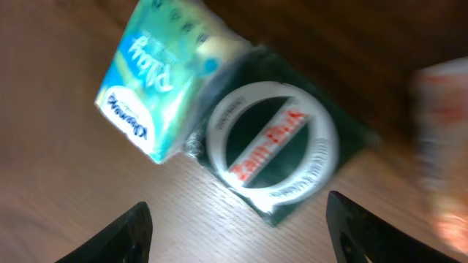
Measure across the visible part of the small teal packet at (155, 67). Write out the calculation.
True span: about 4.9 cm
Opposite edges: (120, 42), (208, 104)
Span in the image = sqrt((208 - 120)^2 + (104 - 42)^2) = 108 px
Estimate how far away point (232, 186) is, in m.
0.114
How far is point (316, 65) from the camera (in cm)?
11.3
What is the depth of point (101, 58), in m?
0.149
